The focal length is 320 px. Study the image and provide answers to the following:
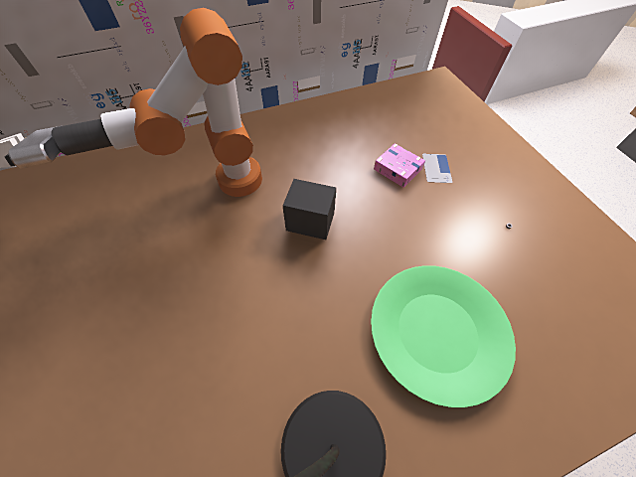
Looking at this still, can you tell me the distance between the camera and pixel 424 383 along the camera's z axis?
1.523 feet

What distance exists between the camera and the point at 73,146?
46.9cm

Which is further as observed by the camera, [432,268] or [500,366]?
[432,268]

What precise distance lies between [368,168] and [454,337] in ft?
1.263

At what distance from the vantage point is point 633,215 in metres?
1.505

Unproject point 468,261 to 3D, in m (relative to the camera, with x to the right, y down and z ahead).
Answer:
(0.274, 0.043, 0.586)

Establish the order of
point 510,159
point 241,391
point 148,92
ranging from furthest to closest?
point 510,159 > point 148,92 > point 241,391

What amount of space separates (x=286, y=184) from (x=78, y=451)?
536 mm

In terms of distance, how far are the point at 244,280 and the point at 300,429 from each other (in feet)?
0.814

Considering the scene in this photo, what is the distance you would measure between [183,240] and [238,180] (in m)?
0.158

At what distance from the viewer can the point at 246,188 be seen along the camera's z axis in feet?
2.116

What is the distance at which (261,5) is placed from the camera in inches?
27.85

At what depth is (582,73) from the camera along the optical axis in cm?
204.9

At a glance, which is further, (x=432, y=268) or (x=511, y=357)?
(x=432, y=268)

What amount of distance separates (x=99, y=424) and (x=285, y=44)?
0.844 m

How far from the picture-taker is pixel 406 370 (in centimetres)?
47.4

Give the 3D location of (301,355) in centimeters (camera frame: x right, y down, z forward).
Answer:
(-2.5, 18.0, 49.6)

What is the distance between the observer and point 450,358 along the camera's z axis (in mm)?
491

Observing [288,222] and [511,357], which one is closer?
[511,357]

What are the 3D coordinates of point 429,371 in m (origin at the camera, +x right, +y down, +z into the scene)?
(0.167, 0.198, 0.480)

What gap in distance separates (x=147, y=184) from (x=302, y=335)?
1.512 ft

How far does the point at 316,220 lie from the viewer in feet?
1.843

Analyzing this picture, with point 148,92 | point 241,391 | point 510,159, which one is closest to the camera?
point 241,391
